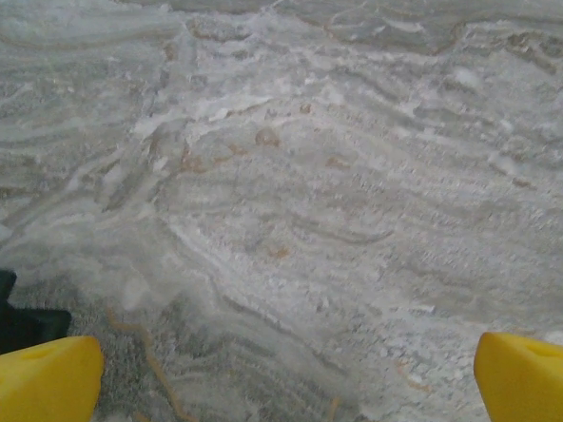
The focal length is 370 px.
The z-distance from the camera to the spot at (331, 316) is 6 in.
From the camera's viewpoint, the farther of the spot at (416, 237) and the spot at (275, 108) is the spot at (275, 108).
The camera depth at the spot at (515, 247) is 7 in.
Of the spot at (359, 251) and the spot at (213, 381), the one nearer the lens is the spot at (213, 381).
The spot at (260, 196) sits 8 in from the camera.
